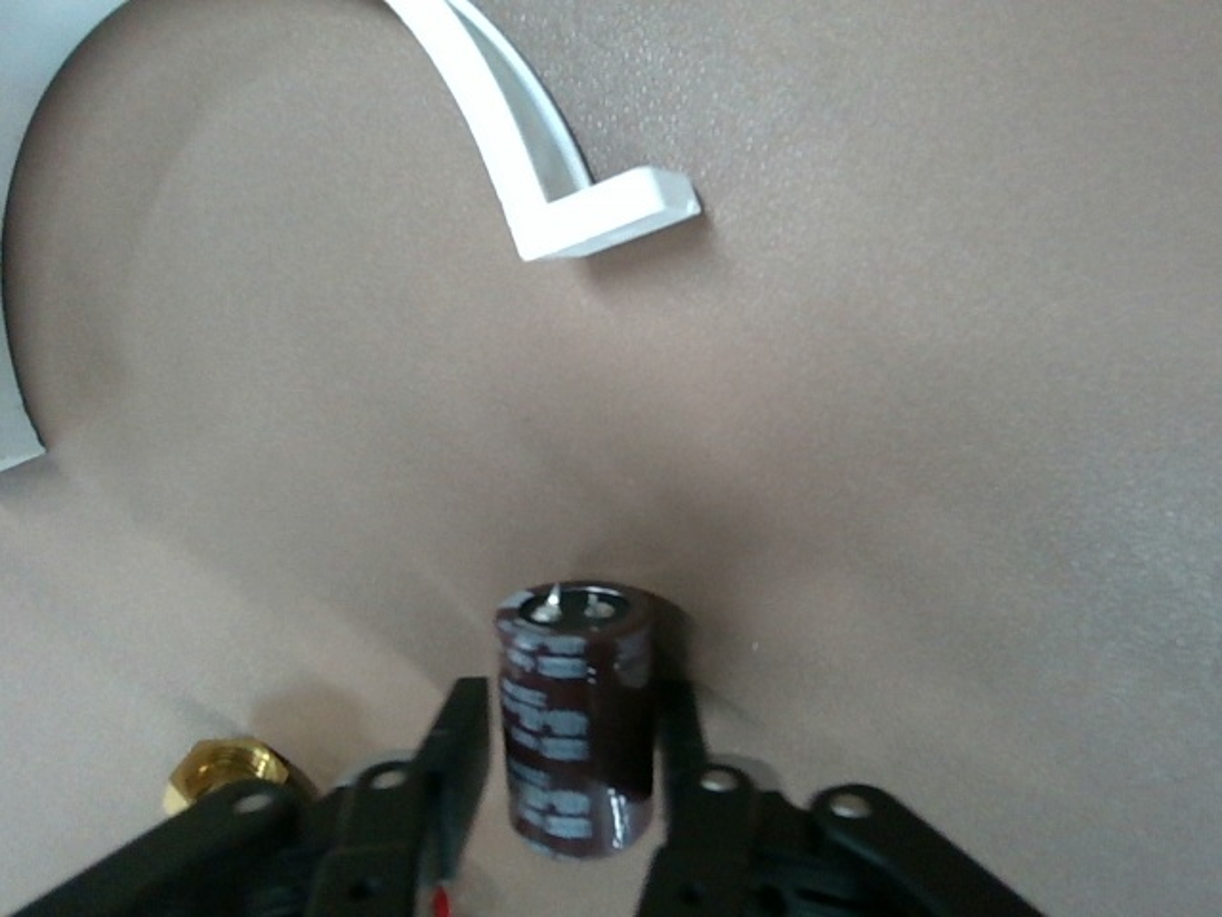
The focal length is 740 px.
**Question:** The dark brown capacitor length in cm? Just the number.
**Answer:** 5.1

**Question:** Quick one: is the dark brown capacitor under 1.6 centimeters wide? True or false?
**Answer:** false

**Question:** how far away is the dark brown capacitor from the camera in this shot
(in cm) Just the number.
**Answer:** 12.9

